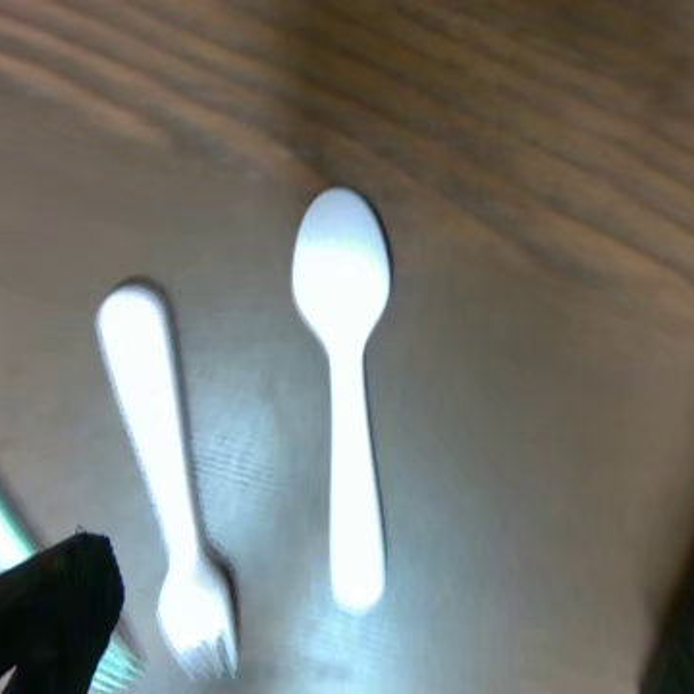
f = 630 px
Along the gripper's pointing direction, would the fork at (133, 315) lie beyond a 24 cm advance? Yes or no? -> No.
Tell me the along-axis distance from the gripper's tips to the white spoon at (340, 272). Reply in plain English. -> Counting only the direction the gripper points, the white spoon at (340, 272) is ahead of the jaw tips by 13.7 cm.
does the gripper need to shift right to line up with the fork at (133, 315)
Yes or no? -> No.
How should I move, left or right, to get my gripper in line with the white spoon at (340, 272)? Reply in plain English. -> The lateral correction needed for the white spoon at (340, 272) is to the left.
